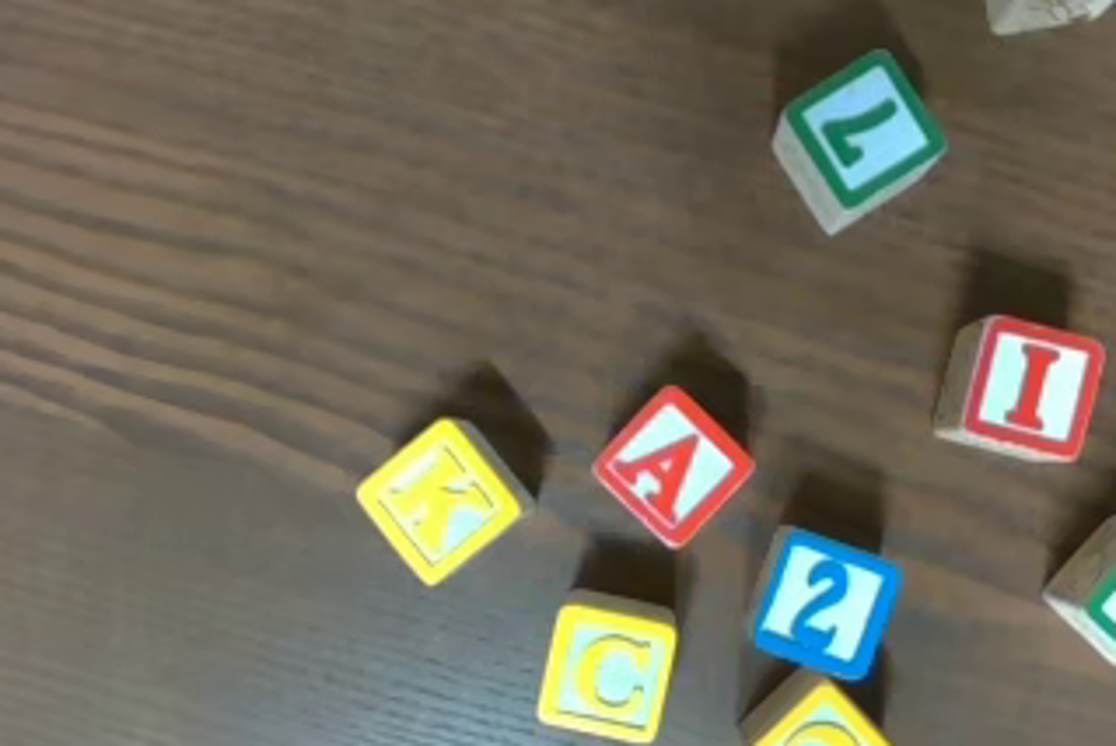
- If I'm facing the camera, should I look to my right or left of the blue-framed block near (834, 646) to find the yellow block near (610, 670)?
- right
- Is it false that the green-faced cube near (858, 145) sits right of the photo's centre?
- no
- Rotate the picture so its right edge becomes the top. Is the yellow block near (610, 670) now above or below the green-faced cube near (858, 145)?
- below
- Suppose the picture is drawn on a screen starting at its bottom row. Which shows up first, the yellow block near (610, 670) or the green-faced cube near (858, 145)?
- the yellow block
